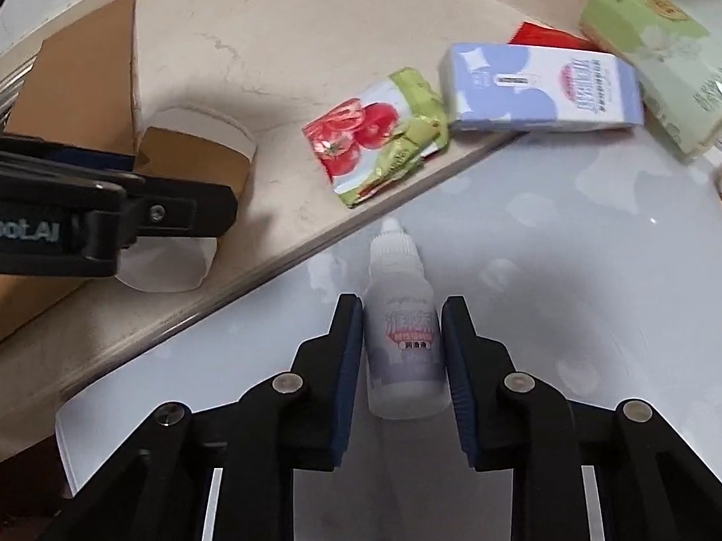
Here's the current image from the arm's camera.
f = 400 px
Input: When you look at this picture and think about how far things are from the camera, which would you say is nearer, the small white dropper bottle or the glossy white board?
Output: the small white dropper bottle
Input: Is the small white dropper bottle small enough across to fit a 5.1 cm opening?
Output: yes
